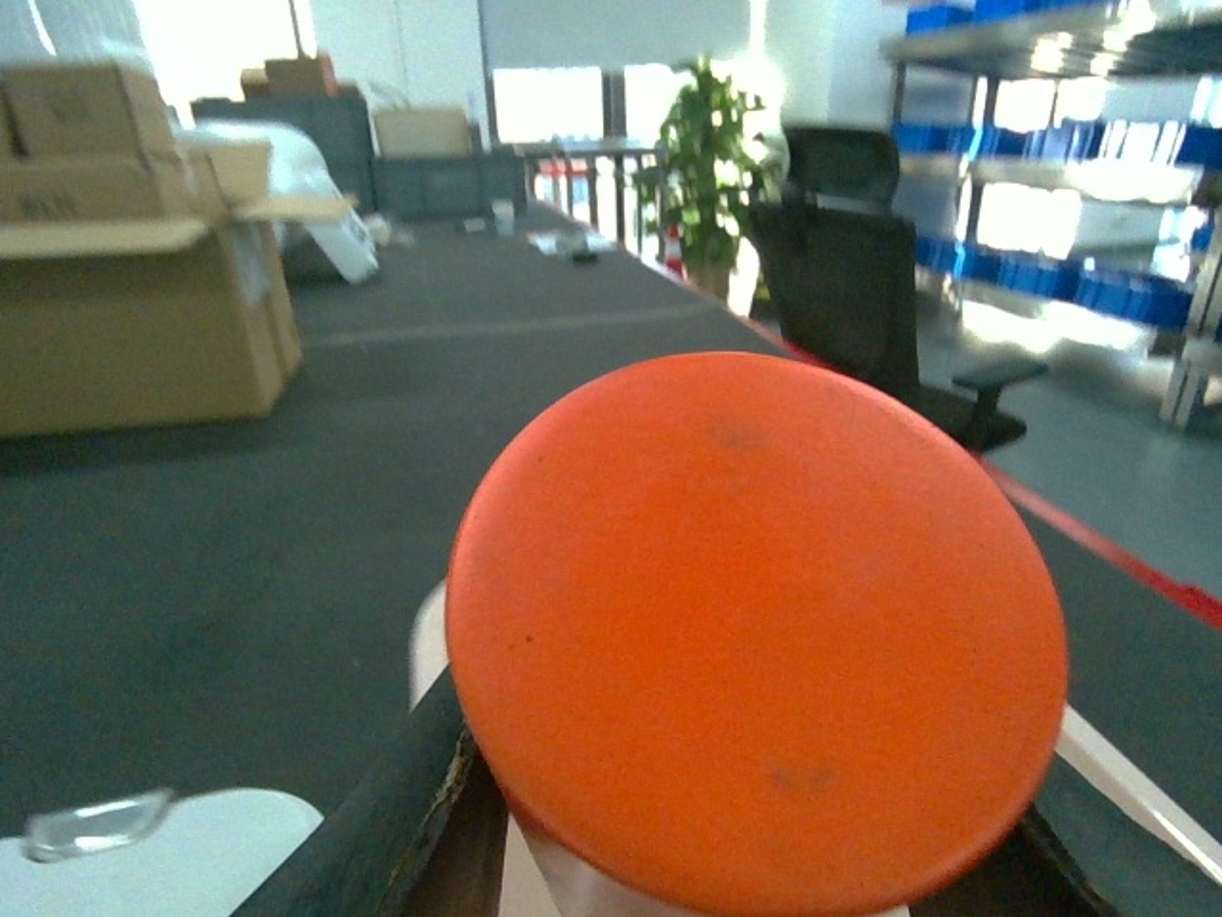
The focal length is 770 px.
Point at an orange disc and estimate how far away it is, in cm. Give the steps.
Position in the image: (757, 629)
Opposite edges: (447, 635), (1062, 635)
Span in the image = 1062 − 447 = 615 px
Actual span ≈ 5.1 cm
Depth = focal length × actual span ÷ span in the image = 770 × 5.1 ÷ 615 = 6.4 cm
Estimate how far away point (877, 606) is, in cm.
6.2
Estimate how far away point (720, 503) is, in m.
0.064
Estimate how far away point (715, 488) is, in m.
0.064
